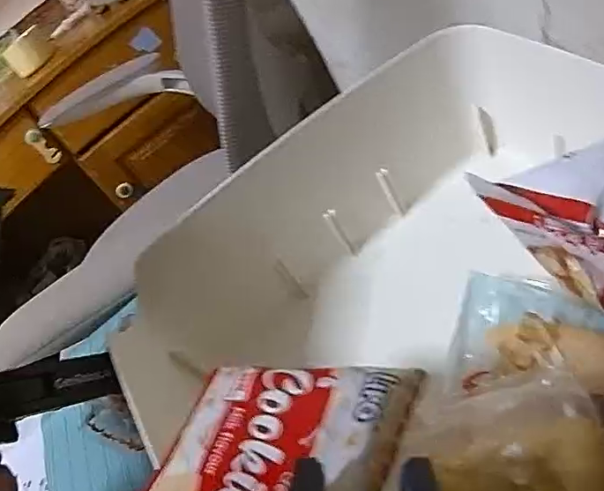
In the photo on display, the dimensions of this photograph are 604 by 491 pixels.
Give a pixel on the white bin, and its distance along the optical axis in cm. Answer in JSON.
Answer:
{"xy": [270, 220], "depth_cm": 28.3}

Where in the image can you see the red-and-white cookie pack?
[270, 457]

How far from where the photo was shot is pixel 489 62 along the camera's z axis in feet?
0.889

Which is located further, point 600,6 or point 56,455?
point 56,455

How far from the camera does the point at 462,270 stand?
0.275 meters

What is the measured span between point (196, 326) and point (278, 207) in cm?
7.8

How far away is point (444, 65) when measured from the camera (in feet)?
0.936

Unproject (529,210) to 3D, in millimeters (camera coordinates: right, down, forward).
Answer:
(85, -15, 191)

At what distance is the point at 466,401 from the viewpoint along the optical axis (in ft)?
0.482

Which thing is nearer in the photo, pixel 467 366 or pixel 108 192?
pixel 467 366

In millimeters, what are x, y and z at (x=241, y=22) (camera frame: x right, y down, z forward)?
(-51, -178, 402)

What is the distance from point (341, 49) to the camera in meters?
0.400

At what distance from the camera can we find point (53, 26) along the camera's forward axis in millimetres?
1262

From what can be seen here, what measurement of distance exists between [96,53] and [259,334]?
2.814 ft

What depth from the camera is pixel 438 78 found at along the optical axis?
28.9 centimetres

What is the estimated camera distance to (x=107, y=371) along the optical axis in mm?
221

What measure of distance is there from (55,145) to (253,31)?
735 mm

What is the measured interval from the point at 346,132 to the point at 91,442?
25.3 cm

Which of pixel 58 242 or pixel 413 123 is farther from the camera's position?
pixel 58 242
